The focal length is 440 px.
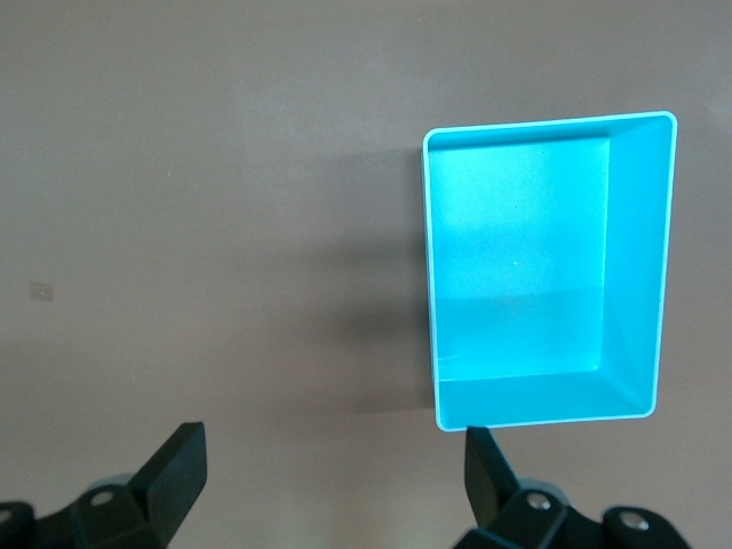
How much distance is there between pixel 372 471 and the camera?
608 millimetres

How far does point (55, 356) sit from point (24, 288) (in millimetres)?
94

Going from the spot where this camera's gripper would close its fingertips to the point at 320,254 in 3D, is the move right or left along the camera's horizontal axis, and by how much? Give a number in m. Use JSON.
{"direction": "left", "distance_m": 0.048}

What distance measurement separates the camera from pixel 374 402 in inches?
23.04

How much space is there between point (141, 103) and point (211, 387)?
35.8cm

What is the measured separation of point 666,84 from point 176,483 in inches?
24.06

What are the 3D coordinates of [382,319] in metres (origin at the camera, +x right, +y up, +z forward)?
(0.017, -0.055, 0.561)

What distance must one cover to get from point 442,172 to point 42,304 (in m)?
0.528

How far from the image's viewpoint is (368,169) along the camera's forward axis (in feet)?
1.714

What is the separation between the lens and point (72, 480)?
61.3 cm

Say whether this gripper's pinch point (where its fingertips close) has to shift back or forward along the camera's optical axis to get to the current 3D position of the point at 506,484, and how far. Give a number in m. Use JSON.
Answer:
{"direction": "back", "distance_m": 0.050}

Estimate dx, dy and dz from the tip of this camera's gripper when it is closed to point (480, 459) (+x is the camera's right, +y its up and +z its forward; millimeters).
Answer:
(43, 8, -38)

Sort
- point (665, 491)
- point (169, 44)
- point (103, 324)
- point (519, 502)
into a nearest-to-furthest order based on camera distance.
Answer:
point (519, 502)
point (169, 44)
point (103, 324)
point (665, 491)

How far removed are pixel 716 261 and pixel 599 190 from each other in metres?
0.177

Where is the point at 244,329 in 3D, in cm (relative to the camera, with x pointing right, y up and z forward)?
(-15.9, -6.9, 56.5)

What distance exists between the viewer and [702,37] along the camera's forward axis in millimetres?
490

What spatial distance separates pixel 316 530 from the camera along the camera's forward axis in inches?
24.73

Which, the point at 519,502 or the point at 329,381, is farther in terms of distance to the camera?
the point at 329,381

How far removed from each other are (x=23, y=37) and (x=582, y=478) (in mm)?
884

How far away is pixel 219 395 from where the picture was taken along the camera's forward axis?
584 mm

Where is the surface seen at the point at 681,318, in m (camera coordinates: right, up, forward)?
(0.399, -0.054, 0.559)

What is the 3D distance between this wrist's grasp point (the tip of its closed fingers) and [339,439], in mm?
464

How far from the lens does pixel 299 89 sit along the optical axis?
504mm

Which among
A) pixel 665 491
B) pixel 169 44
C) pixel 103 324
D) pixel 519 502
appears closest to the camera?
pixel 519 502

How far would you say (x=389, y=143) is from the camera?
0.516 m

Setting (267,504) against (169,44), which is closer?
(169,44)
